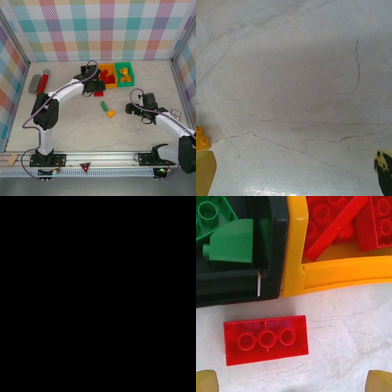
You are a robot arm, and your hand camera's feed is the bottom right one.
fingertip-to-orange bin at pixel (353, 271) displacement: right: 5cm, then up: 2cm, then forward: 9cm
horizontal and vertical end effector correction for the black bin at pixel (201, 287): left: 6cm, then up: 2cm
depth to the black bin at pixel (201, 287): 13cm
